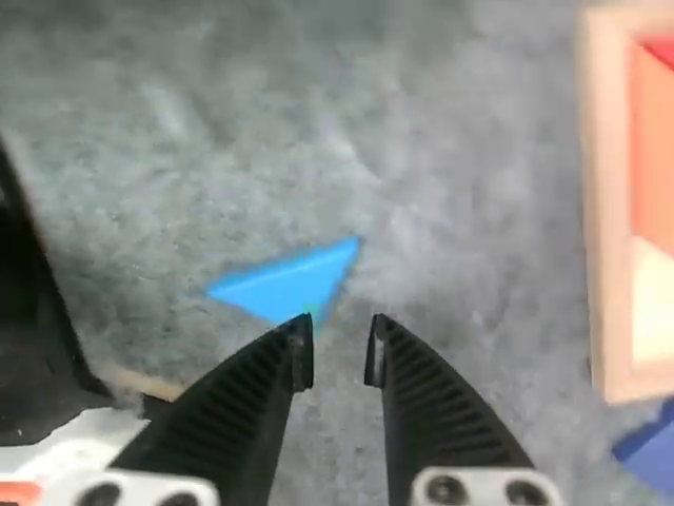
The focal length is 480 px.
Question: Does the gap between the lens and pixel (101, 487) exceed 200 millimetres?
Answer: Nope.

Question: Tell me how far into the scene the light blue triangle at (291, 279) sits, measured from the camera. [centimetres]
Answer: 14.6 centimetres.

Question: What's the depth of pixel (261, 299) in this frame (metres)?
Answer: 0.149 metres.

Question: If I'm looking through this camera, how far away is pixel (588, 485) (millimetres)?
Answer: 191 millimetres.

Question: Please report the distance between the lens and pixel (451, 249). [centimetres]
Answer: 15.1 centimetres.

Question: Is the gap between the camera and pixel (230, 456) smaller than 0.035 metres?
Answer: Nope.

